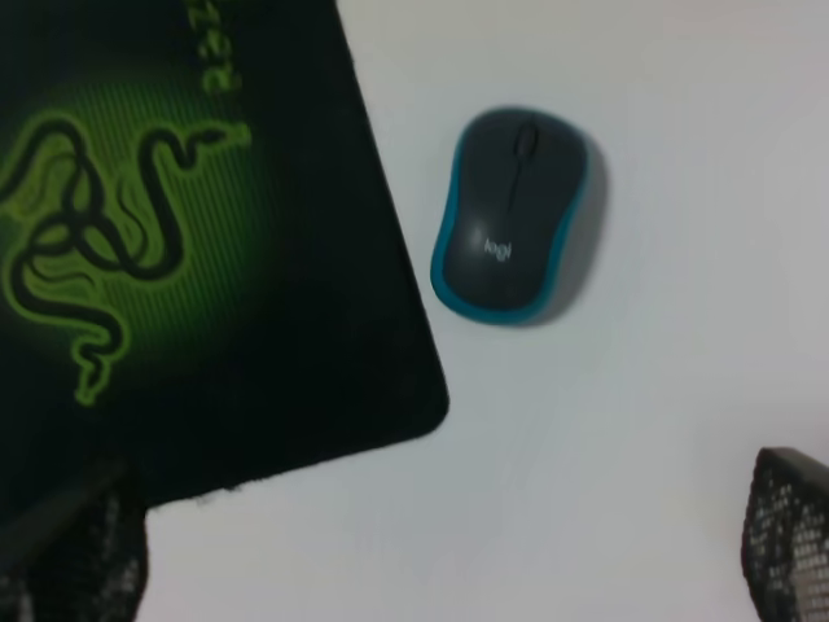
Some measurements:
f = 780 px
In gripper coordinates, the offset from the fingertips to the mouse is 4.2 cm to the right, 1.0 cm up and 22.2 cm forward.
